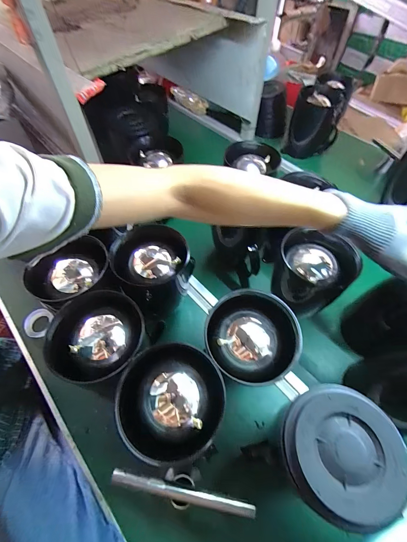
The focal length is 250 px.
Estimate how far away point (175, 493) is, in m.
0.344
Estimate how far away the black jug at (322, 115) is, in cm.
83.0
